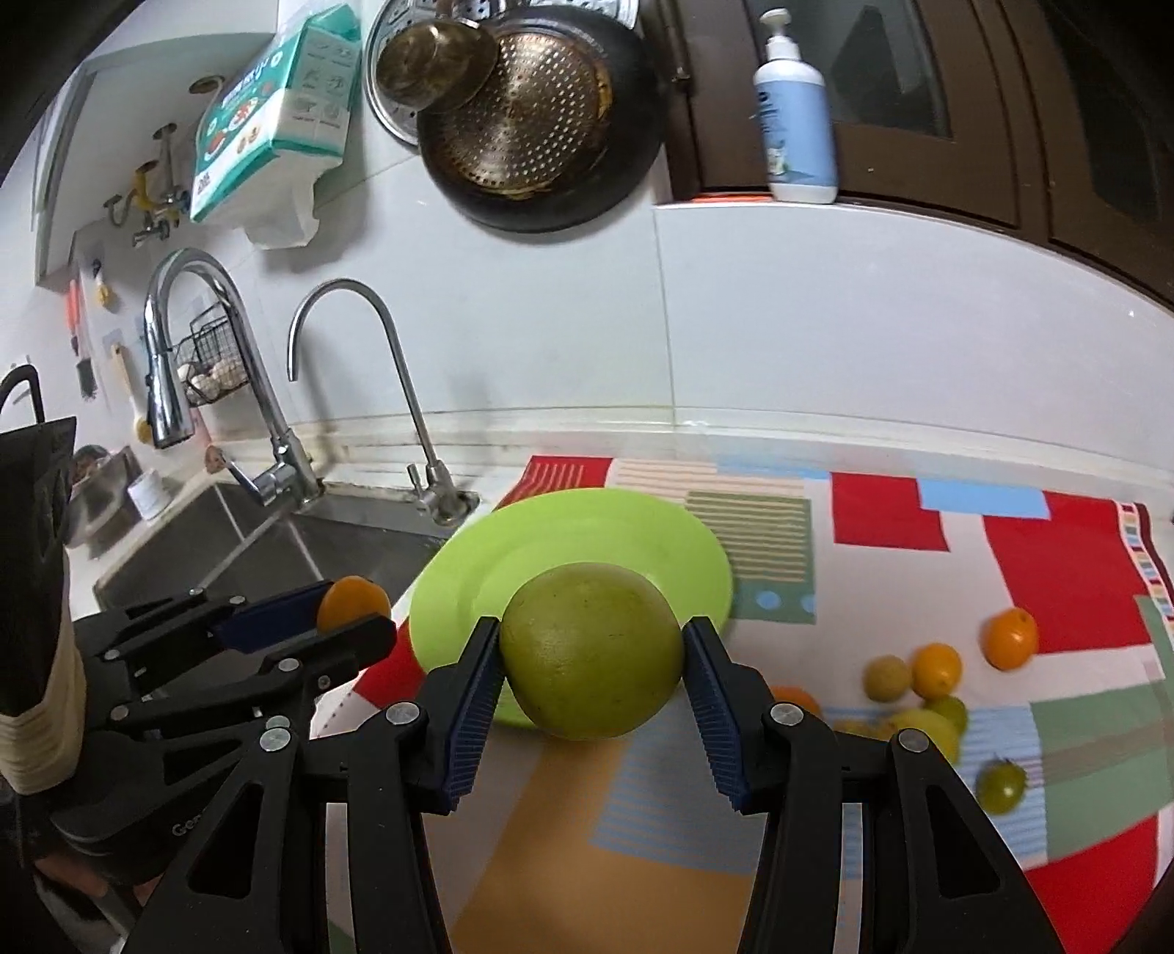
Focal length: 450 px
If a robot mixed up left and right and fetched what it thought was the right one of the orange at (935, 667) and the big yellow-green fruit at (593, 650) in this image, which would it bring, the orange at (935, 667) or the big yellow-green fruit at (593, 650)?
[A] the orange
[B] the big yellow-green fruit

B

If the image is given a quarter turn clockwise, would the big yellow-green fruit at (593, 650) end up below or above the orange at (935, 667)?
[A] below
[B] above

B

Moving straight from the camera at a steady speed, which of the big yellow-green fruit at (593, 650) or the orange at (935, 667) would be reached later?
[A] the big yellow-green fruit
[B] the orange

B

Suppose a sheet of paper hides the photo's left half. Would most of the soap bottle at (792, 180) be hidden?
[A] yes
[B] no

B

